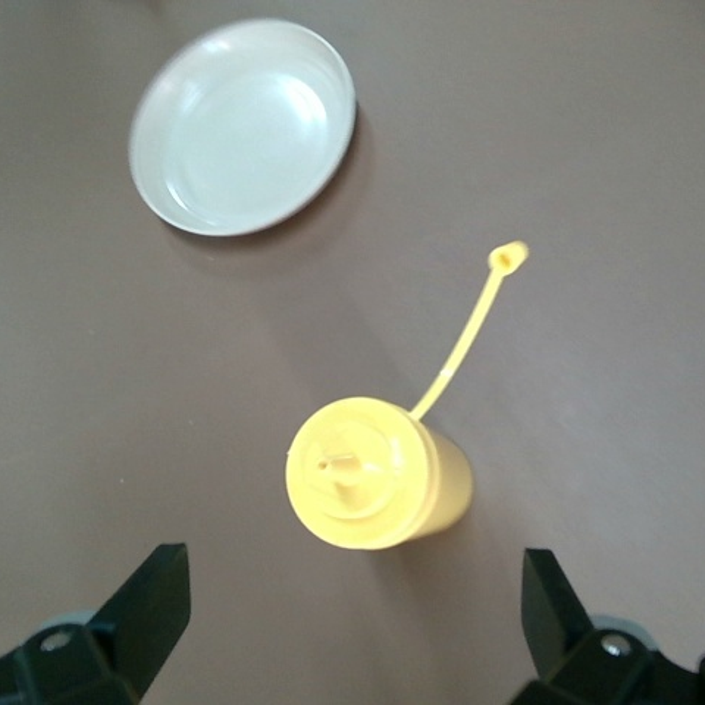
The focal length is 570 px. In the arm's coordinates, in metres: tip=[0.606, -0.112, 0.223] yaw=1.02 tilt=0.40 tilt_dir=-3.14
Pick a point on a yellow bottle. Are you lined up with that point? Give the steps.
Yellow bottle: pixel (376, 481)
Going straight down, the gripper lands at: (406, 540)
Offset right in the image: about -0.008 m
Offset up in the image: about 0.023 m
Image right, in the arm's axes = (cos(yaw), sin(yaw)) = (cos(1.02), sin(1.02)) = (0.523, 0.852)
Image up, in the arm's axes = (-sin(yaw), cos(yaw)) = (-0.852, 0.523)
Move = offset right * image right + offset up * image up = -0.008 * (0.523, 0.852) + 0.023 * (-0.852, 0.523) = (-0.024, 0.005) m
Goal = tip + move = (0.606, -0.112) + (-0.024, 0.005) = (0.582, -0.107) m
Distance to move = sqrt((-0.024)^2 + 0.005^2) = 0.025 m
Lined up (within 0.02 m)? 0.025 >= 0.02, so no
